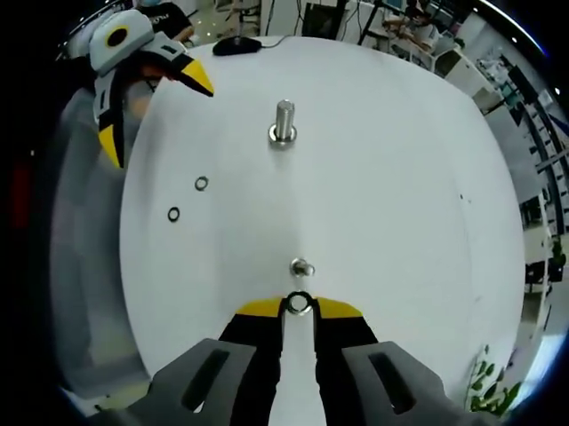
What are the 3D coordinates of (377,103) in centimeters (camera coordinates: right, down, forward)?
(16.0, -21.2, 27.8)

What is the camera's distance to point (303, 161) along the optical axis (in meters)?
0.23

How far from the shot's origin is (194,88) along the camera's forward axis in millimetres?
140

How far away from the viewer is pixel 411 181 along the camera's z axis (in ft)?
0.80

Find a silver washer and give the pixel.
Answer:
(293, 301)

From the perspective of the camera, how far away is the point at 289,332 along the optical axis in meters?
0.18

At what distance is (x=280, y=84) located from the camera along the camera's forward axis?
0.26 metres

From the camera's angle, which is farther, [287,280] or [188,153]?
[188,153]

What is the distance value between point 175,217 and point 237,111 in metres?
0.17

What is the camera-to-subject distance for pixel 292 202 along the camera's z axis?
0.709ft

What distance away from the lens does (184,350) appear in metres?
0.16

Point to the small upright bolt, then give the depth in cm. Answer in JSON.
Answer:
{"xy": [302, 265], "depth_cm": 19.8}

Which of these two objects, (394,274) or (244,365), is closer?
(244,365)

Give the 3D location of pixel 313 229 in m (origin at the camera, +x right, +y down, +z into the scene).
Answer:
(0.025, 0.014, 0.211)

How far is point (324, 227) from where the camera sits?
213 millimetres

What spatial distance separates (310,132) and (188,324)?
11.52 inches

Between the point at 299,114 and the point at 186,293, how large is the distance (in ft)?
0.93

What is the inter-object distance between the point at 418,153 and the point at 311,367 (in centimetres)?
36.2

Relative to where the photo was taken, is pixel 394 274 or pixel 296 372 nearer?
pixel 296 372
